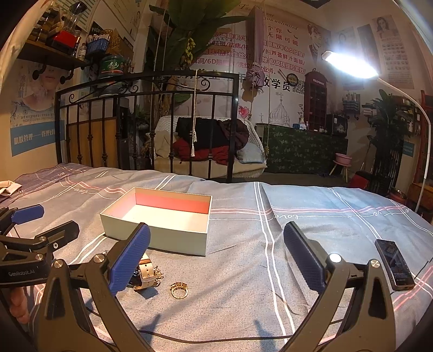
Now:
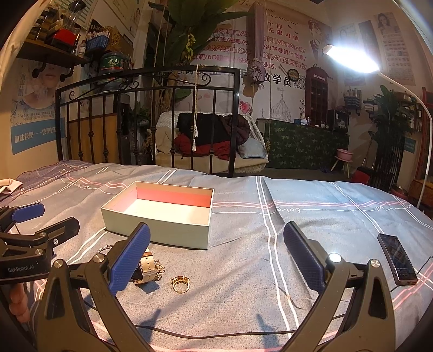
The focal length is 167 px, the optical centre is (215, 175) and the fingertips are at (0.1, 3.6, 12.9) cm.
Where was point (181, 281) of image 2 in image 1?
[180, 287]
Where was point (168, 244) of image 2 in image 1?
[166, 250]
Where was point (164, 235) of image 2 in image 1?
[162, 242]
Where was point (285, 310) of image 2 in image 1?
[281, 315]
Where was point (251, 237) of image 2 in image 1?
[249, 244]
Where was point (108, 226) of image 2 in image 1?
[107, 231]
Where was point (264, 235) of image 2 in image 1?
[261, 242]
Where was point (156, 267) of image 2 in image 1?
[155, 273]
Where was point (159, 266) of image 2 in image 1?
[158, 272]
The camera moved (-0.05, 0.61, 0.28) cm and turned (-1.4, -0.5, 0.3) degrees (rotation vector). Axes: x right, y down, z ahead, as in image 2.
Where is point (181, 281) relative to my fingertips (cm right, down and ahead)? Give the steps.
Match in image 1: (180, 287)
Lens distortion: too large to triangulate
Depth by eye ≈ 18.0 cm
Right of the camera ≈ -4.4 cm
Down from the camera ≈ 13.6 cm
Offset = (right, down, depth) − fingertips = (-4.4, 13.6, 18.0) − (0.1, 3.6, 12.9) = (-4.5, 10.0, 5.1) cm
Between the fingers? no
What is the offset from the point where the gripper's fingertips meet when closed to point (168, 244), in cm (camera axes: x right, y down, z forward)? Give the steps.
Match in image 1: (166, 250)
Lens distortion: too large to triangulate
Depth by eye ≈ 25.3 cm
Right of the camera ≈ -7.9 cm
Down from the camera ≈ 11.6 cm
Offset = (right, down, depth) − fingertips = (-7.9, 11.6, 25.3) − (0.1, 3.6, 12.9) = (-8.0, 8.0, 12.4) cm
Between the fingers? no
